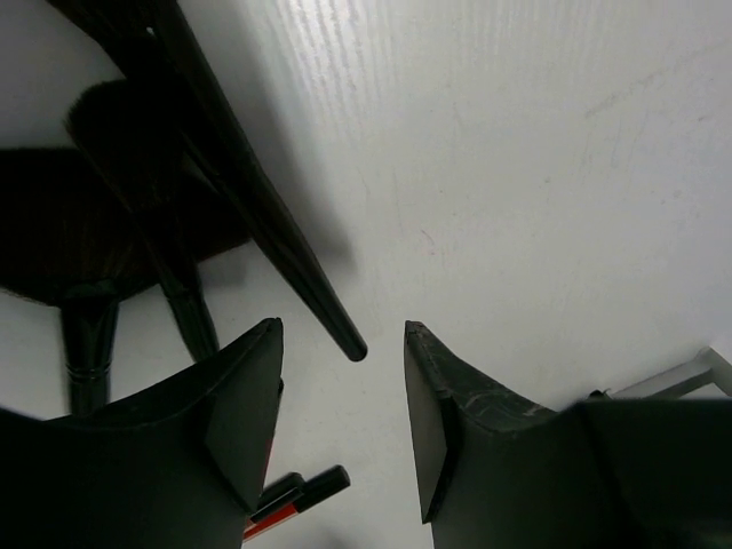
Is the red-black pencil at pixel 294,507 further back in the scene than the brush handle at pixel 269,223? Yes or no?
Yes.
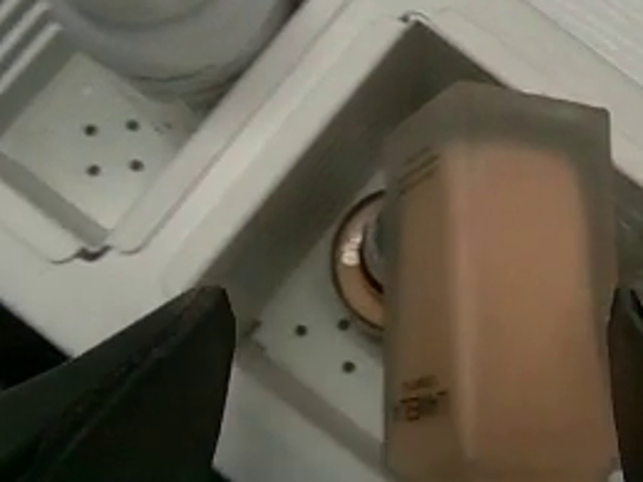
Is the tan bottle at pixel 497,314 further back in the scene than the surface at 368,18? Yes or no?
No.
